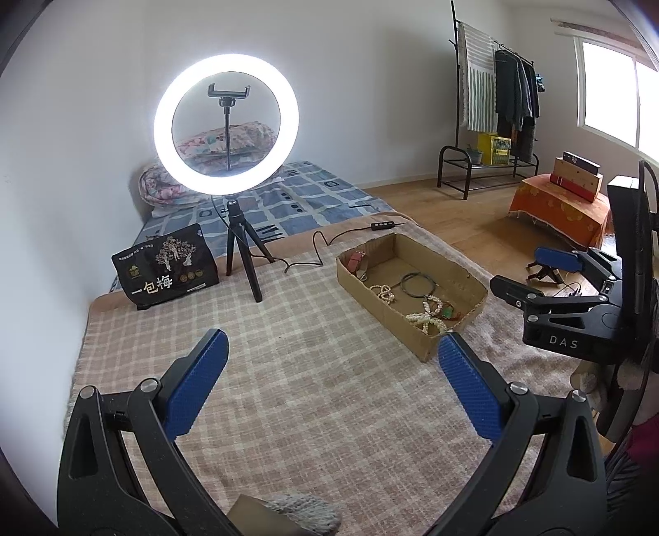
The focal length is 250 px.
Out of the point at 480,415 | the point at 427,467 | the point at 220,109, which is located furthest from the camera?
the point at 220,109

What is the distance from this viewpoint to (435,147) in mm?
2005

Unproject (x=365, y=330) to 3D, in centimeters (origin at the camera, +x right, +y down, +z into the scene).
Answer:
(5.7, 11.6, 41.3)

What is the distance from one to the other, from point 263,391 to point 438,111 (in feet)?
7.79

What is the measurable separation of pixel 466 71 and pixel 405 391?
209.2cm

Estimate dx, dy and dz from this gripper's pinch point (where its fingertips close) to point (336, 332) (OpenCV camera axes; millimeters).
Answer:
(10, 86, 284)

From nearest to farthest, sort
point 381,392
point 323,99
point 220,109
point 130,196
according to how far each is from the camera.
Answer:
point 381,392, point 130,196, point 220,109, point 323,99

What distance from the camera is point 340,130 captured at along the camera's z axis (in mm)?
1657

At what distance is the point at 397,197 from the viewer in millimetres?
1790

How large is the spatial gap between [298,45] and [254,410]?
185.9 cm

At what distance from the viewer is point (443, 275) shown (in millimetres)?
471

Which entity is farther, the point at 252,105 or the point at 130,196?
the point at 252,105

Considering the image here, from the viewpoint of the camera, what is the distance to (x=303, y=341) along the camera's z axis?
0.40m

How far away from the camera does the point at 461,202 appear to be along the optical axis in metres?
1.69

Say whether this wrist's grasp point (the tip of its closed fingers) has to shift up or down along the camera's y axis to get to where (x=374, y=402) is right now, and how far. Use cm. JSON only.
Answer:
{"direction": "down", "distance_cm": 15.8}

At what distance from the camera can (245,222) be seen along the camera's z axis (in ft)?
1.62

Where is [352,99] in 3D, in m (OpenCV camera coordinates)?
(0.153, -1.150, 1.555)

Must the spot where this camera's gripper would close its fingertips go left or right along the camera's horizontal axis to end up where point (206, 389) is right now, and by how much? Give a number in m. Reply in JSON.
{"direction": "left", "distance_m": 0.046}

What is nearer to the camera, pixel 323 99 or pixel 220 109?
pixel 220 109

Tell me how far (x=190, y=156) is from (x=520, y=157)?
2.70 meters

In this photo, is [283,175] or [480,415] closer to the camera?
[480,415]

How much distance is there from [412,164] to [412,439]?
2148mm

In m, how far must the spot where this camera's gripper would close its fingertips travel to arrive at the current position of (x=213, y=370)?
0.07

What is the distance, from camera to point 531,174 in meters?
2.27

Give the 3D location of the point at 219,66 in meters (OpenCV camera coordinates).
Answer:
(-0.177, -0.308, 0.284)

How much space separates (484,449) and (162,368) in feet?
1.69

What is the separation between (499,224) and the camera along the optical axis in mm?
1392
